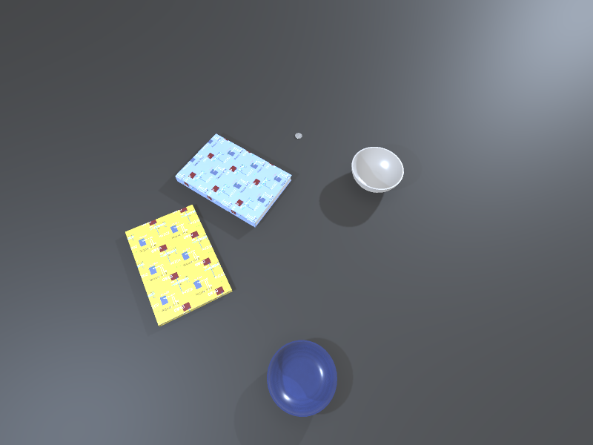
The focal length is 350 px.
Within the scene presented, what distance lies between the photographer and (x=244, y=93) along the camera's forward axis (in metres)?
1.021

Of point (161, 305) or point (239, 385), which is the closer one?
point (239, 385)

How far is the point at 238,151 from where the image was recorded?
899 mm

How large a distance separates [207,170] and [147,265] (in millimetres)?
262

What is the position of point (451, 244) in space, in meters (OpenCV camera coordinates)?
(0.364, 0.052, 0.834)

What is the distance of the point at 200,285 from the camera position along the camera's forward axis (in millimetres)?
748

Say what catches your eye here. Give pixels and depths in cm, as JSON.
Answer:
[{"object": "bowl", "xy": [376, 169], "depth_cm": 91.6}, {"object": "book", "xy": [234, 179], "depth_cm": 86.0}]

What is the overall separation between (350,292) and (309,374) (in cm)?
19.0

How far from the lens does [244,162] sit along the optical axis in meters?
0.885

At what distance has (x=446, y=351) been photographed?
723mm

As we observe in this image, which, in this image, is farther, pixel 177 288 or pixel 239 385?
pixel 177 288

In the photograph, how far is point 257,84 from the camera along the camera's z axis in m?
1.040

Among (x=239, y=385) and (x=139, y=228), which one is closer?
(x=239, y=385)

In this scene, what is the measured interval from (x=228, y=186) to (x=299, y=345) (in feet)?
1.314

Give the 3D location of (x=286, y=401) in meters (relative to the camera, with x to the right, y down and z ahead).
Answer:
(-0.019, 0.331, 0.655)

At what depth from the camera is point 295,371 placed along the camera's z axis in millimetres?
688

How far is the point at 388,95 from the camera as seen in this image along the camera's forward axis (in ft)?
3.436

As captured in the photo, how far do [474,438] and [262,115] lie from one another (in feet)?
2.893
